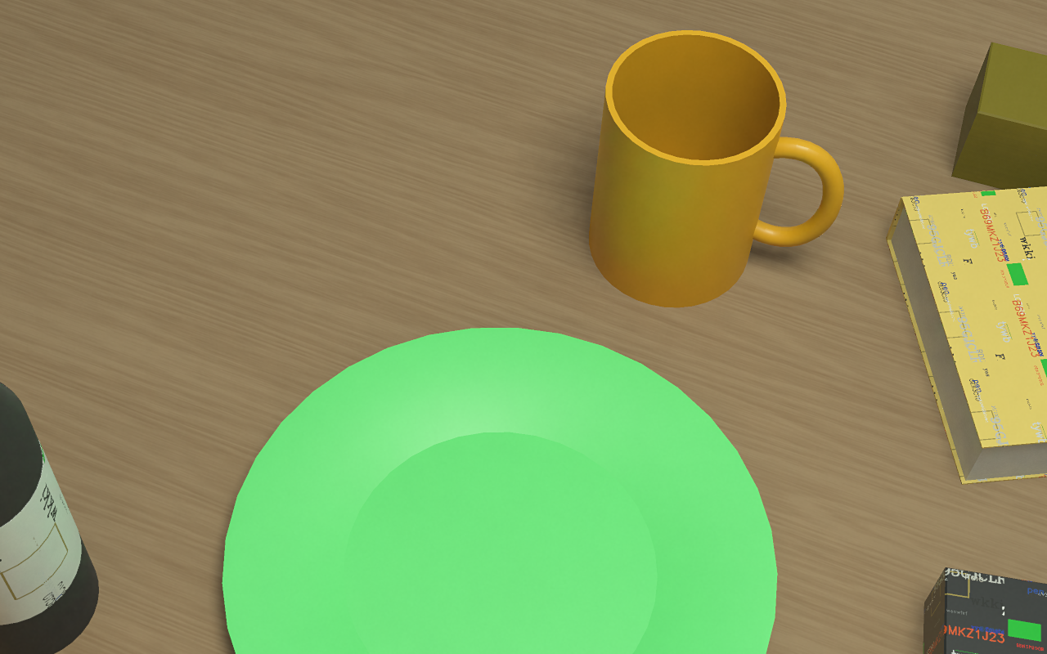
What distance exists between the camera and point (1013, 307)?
0.76 meters

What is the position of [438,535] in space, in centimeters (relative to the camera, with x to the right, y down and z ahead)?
(-3.9, 9.4, 71.5)

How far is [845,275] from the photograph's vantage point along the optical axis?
2.656 ft

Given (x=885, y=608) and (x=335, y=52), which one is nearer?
(x=885, y=608)

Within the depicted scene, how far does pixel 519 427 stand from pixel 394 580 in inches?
3.81

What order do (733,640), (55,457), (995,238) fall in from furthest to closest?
1. (995,238)
2. (55,457)
3. (733,640)

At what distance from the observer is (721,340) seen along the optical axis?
30.89 inches

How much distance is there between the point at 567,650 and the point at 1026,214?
0.32 meters

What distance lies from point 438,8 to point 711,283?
0.25m

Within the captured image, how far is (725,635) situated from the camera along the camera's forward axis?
68.3cm

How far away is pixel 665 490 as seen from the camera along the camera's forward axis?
0.73m

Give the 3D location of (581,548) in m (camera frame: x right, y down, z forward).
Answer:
(0.026, 0.100, 0.713)

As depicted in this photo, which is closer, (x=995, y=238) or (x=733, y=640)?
(x=733, y=640)

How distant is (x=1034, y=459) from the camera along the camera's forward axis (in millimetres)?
733

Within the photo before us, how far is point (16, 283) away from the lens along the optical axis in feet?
2.59

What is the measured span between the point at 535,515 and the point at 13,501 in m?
0.24

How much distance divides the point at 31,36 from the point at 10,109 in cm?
5.4

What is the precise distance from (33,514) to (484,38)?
0.41 m

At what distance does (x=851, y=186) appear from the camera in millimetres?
843

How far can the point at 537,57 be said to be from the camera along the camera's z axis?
0.89 meters

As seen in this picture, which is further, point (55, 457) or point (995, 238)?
point (995, 238)

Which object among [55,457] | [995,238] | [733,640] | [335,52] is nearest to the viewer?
[733,640]

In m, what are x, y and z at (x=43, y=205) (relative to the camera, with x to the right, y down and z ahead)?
(-0.248, -0.063, 0.816)
